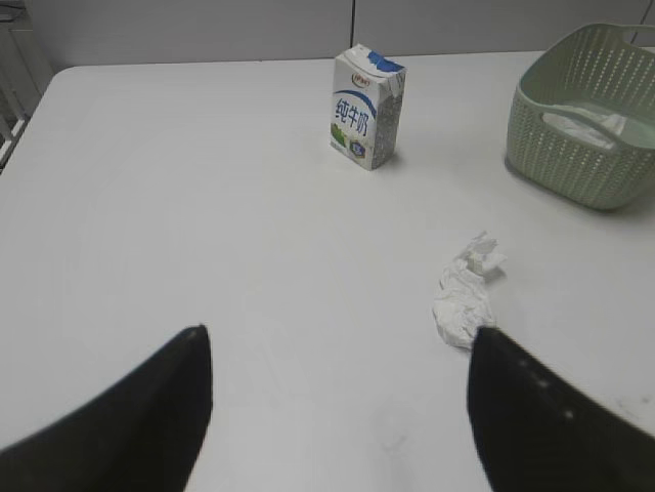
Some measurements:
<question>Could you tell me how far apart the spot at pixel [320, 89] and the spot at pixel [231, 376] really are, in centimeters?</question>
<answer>I get 38.6 cm.</answer>
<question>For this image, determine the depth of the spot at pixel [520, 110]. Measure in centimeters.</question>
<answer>Depth: 47.1 cm.</answer>
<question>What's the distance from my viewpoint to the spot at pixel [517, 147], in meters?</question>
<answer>Somewhere near 0.501 m.</answer>
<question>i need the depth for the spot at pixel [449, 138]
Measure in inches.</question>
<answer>22.3 in, roughly.</answer>
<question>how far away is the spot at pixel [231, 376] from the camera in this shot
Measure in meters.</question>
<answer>Looks like 0.372 m.</answer>
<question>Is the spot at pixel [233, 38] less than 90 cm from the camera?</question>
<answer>yes</answer>
